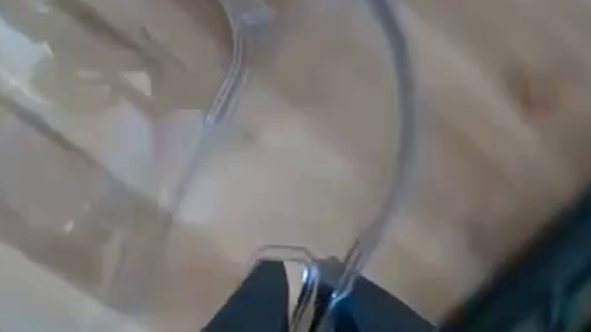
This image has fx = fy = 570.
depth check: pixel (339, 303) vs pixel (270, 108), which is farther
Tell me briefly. Pixel (270, 108), by depth.
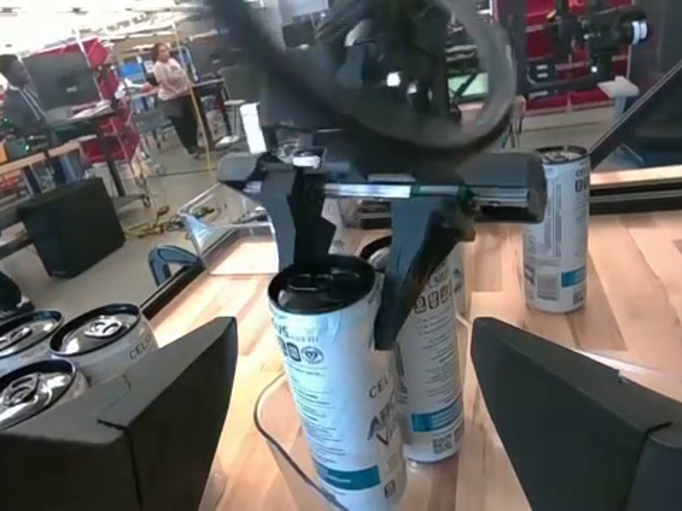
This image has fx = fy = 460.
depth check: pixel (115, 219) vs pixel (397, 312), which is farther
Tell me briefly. Pixel (115, 219), by depth.
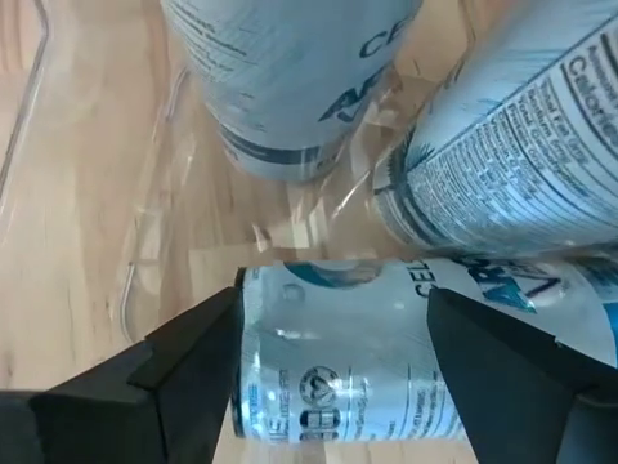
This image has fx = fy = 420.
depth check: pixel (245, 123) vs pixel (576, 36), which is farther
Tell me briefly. Pixel (245, 123), by depth.
